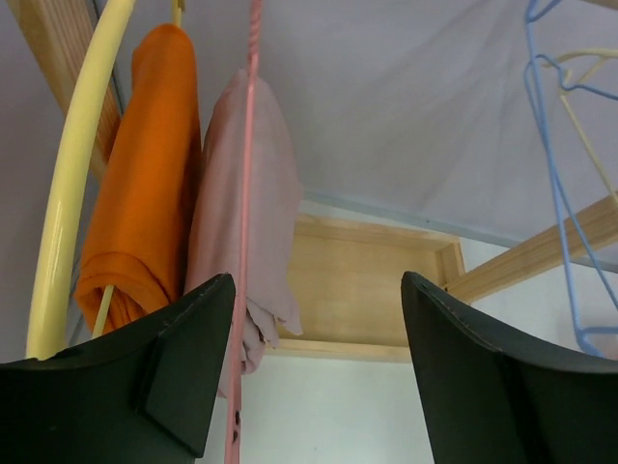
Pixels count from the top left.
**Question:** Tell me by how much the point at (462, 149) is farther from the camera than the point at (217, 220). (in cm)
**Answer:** About 33.2cm

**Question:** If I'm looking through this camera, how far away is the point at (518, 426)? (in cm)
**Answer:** About 6.2cm

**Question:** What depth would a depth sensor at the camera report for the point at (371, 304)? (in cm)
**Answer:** About 67.7cm

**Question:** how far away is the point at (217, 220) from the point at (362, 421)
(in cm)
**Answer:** About 43.9cm

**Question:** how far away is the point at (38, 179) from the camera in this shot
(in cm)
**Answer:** About 47.8cm

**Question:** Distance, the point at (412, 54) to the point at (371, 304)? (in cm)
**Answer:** About 40.7cm

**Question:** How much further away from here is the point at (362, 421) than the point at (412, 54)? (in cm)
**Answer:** About 8.5cm

